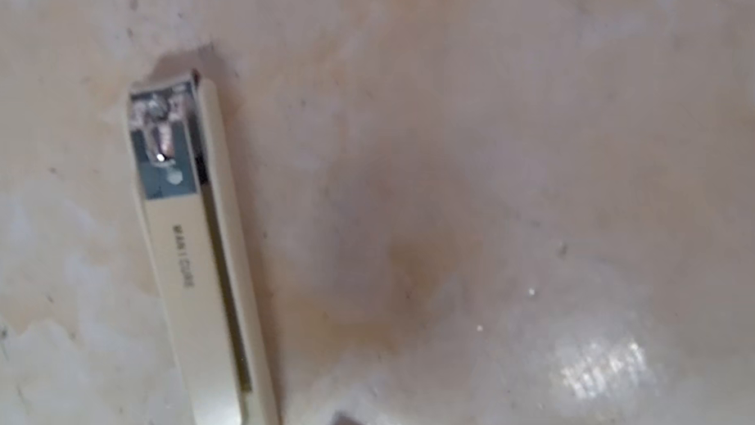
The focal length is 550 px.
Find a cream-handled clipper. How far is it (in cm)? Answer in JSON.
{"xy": [178, 126], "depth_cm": 12.0}
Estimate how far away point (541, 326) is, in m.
0.127
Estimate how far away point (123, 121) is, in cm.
13.7
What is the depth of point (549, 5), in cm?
12.3
